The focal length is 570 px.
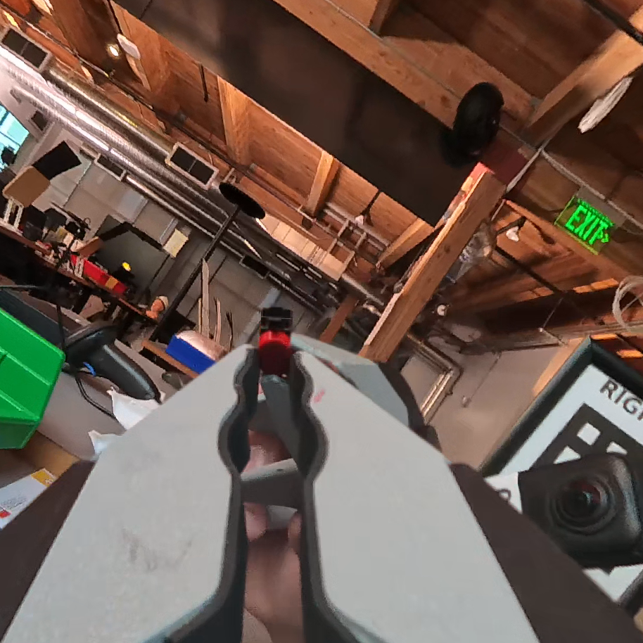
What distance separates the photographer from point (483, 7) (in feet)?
12.507

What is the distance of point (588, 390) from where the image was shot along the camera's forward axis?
723 millimetres

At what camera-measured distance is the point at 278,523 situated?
0.232 meters

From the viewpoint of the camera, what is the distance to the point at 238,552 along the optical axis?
0.249 feet

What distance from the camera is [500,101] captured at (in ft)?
12.451

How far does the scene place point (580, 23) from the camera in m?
3.502

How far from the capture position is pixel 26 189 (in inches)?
130.92
